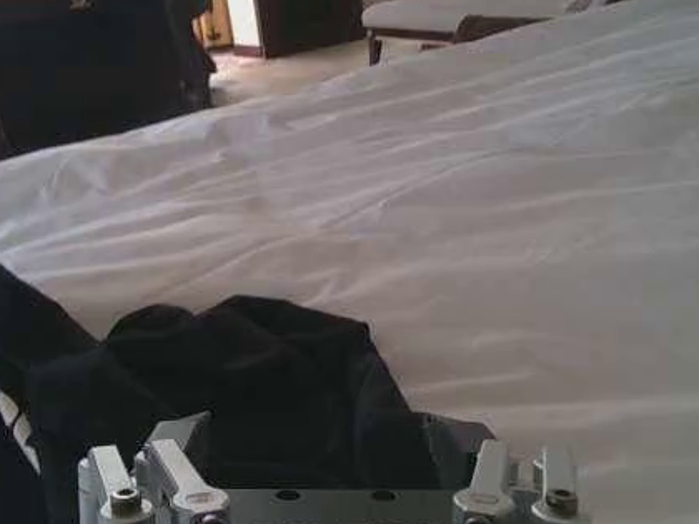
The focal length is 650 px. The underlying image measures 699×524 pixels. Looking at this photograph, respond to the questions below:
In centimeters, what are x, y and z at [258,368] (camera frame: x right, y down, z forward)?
(-5.5, 6.4, 38.7)

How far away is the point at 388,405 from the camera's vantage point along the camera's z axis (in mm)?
336

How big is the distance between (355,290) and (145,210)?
281mm

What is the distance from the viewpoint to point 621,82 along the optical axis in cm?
88.8

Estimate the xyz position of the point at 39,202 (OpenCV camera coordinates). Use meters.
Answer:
(-0.349, -0.068, 0.707)

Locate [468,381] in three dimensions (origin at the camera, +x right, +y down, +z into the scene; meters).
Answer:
(0.069, 0.071, 0.389)

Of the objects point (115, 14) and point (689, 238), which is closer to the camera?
point (689, 238)

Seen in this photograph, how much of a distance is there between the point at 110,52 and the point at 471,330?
311.6cm

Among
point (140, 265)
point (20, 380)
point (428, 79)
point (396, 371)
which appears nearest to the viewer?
point (20, 380)

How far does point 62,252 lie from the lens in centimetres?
58.5

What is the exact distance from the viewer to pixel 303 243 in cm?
55.8

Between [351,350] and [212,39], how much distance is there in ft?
16.688

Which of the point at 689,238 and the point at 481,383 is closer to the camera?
the point at 481,383

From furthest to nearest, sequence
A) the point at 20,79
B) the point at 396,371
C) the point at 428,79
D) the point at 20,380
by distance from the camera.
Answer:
the point at 20,79
the point at 428,79
the point at 396,371
the point at 20,380

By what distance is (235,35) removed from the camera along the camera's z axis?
4.971 m

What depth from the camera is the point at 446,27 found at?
11.012ft

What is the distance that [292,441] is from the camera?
0.348 metres

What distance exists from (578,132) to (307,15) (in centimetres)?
441.2

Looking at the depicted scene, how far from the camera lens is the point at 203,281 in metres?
0.514

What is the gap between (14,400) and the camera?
1.151 ft

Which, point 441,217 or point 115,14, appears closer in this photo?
point 441,217

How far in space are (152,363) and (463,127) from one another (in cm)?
52.8

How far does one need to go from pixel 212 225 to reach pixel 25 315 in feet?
0.813
